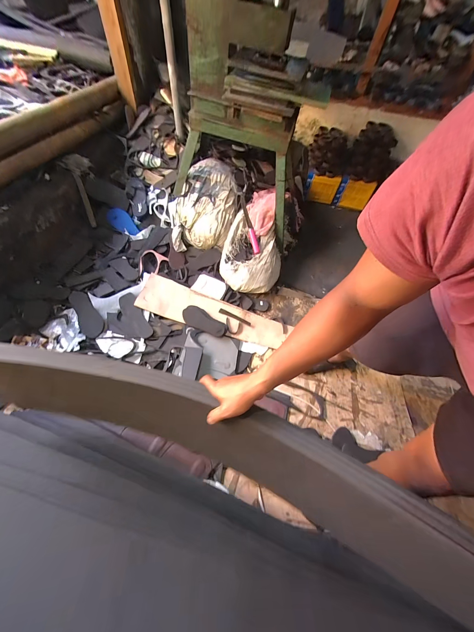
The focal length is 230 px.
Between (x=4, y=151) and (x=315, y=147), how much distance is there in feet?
5.88

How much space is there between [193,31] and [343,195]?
1423 mm

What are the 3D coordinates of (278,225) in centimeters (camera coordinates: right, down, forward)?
(24.2, -52.4, 134.7)

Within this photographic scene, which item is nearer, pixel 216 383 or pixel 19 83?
pixel 216 383

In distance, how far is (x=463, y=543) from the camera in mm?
339

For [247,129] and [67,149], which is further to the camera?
[67,149]

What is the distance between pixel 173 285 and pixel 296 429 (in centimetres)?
96.3

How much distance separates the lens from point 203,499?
708 millimetres

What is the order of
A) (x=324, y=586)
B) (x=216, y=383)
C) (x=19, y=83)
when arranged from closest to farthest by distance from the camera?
1. (x=216, y=383)
2. (x=324, y=586)
3. (x=19, y=83)

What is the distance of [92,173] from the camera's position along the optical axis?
1.23 metres

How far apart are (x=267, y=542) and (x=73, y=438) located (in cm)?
65.8

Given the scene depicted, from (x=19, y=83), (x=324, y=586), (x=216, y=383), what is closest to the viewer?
(x=216, y=383)

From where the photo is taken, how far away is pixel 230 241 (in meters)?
1.28

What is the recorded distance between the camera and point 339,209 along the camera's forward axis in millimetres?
1883

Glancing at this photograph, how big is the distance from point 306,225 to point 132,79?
138.2 centimetres

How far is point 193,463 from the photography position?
2.655ft

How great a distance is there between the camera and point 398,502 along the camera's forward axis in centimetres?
36.8

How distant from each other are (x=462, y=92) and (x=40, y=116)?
258.0cm

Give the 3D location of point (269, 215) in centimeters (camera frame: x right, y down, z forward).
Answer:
(18.4, -56.2, 130.9)

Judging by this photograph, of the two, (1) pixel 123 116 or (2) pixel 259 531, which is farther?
(1) pixel 123 116

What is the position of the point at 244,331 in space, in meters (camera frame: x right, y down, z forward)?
(0.037, 0.082, 1.195)

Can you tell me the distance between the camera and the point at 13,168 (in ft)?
3.40

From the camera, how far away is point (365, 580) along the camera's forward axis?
0.64m
